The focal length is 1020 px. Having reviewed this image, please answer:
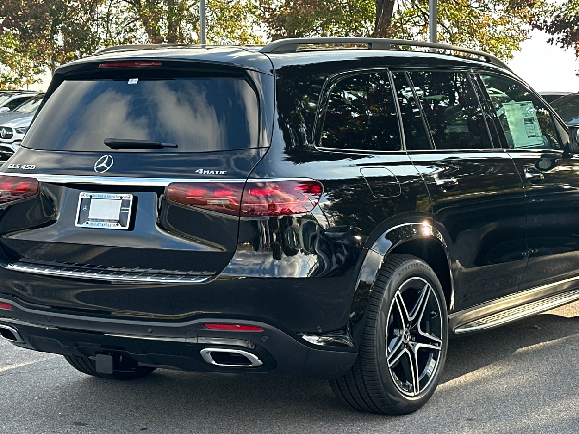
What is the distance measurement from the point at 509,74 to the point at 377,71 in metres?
1.47

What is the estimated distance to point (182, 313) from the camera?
436 cm

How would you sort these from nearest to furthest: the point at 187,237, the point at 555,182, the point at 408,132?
the point at 187,237 → the point at 408,132 → the point at 555,182

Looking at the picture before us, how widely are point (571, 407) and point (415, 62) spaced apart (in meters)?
1.98

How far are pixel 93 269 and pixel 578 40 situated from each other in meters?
22.5

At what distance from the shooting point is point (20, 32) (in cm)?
4208

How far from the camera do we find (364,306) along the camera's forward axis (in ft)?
15.1

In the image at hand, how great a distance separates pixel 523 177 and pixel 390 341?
158 cm

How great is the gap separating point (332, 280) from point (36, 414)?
1.68 m

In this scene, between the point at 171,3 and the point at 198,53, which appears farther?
the point at 171,3

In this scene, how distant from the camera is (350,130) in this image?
4821mm

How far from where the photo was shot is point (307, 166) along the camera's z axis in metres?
4.46

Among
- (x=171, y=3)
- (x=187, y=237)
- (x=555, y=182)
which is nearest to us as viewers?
(x=187, y=237)

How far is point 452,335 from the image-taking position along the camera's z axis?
5.35 meters

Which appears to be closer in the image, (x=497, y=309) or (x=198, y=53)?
(x=198, y=53)

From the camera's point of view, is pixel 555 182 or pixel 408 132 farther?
pixel 555 182

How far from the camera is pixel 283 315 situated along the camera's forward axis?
4.34 meters

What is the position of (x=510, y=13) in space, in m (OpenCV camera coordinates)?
(6.85, -6.32, 31.45)

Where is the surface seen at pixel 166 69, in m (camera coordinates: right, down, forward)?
(-0.56, -0.68, 4.70)

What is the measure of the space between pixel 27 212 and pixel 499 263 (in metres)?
2.57

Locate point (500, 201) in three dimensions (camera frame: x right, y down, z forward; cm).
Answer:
(117, -9, 562)

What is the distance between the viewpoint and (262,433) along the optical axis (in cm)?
465

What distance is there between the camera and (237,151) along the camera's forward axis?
4399 mm
